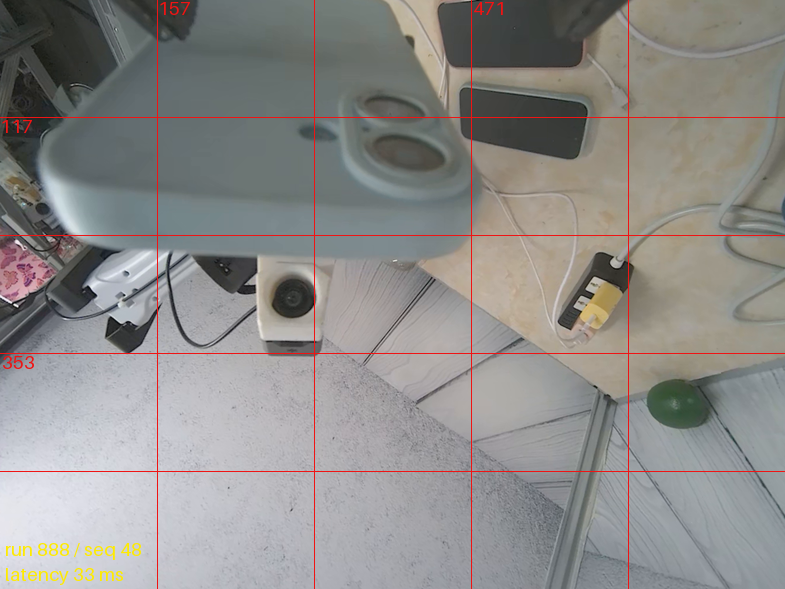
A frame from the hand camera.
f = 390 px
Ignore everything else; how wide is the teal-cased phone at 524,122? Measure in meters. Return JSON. {"answer_m": 0.066}
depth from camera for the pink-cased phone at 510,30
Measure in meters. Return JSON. {"answer_m": 0.382}
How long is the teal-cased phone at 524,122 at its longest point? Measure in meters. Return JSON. {"answer_m": 0.150}
